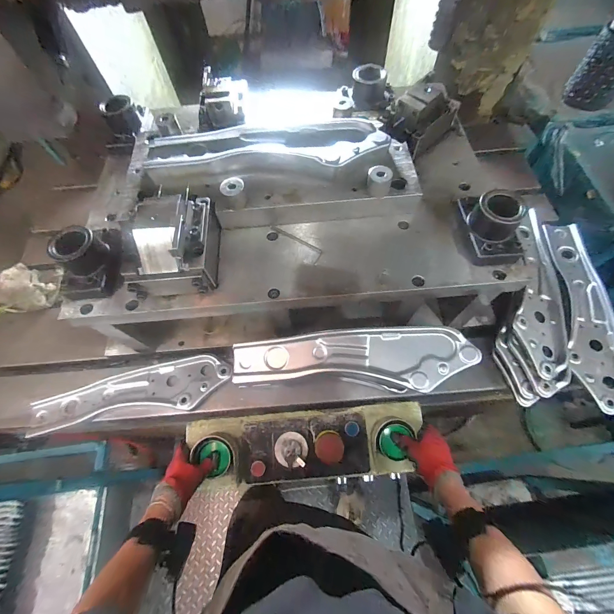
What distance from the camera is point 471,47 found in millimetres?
790

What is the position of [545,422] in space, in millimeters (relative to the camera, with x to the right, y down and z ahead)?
(1236, 599, 1564)

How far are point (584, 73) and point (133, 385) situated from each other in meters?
0.864

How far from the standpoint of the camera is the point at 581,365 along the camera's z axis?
62.9 centimetres

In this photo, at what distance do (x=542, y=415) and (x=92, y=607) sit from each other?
1.930 metres

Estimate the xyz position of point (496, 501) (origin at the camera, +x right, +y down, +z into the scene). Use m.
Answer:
(0.812, 0.834, 1.295)

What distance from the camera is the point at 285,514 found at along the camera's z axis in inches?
22.75

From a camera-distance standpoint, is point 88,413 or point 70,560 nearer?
point 88,413

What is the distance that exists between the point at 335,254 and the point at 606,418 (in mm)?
1603

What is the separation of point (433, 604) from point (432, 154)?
71.1cm

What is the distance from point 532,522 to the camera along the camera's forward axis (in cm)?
132.3

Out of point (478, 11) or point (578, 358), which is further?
point (478, 11)

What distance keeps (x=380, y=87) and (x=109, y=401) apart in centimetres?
89.8

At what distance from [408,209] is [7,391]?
3.077 feet

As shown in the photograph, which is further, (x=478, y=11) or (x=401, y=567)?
(x=478, y=11)

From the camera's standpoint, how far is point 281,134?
0.586 metres

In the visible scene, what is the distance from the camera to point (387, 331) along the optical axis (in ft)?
1.827

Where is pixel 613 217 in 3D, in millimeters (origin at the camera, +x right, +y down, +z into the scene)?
(1440, -420, 1419)

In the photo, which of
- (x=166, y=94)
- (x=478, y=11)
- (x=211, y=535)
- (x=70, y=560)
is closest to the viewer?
(x=211, y=535)

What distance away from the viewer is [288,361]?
22.27 inches

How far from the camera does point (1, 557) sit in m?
0.848

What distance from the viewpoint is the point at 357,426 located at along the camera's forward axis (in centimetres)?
62.7

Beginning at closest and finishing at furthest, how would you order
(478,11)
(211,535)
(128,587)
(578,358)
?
(128,587) < (211,535) < (578,358) < (478,11)
